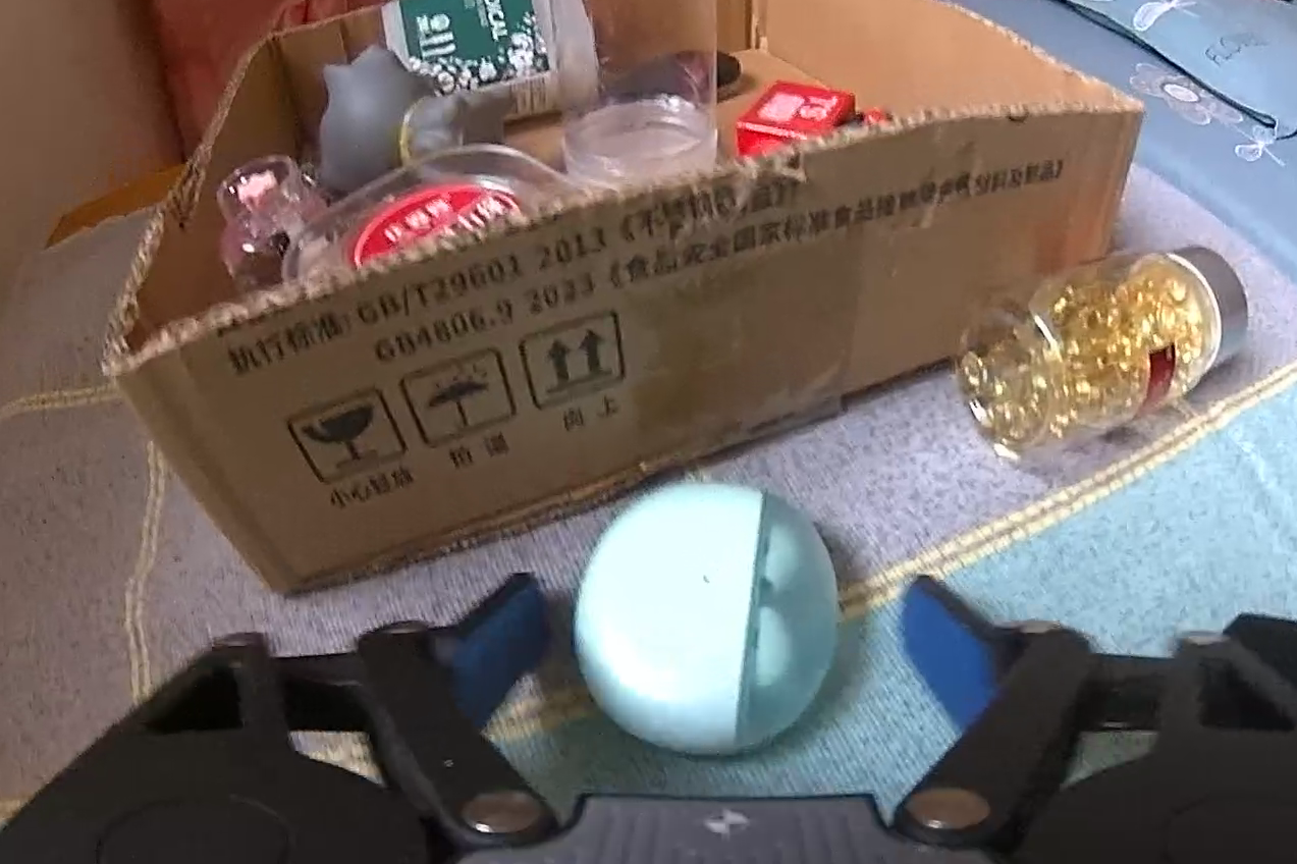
If the pale blue egg-shaped ball and the green-labelled bottle near <490, 34> traded places in a tray, with the pale blue egg-shaped ball moving to where the green-labelled bottle near <490, 34> is, which way in the image would the pale blue egg-shaped ball move, right or left? Answer: left
Suppose the picture is reflected across a vertical line. Would the pale blue egg-shaped ball then sit to the left or right of the green-labelled bottle near <490, 34>? Answer: left
With equal real widths, which would appear narrower in the image: the red pack or the pale blue egg-shaped ball? Answer: the red pack
Reading the image line by line, starting at the top like a page of text, which of the pale blue egg-shaped ball or the green-labelled bottle near <490, 34> comes earlier? Answer: the green-labelled bottle
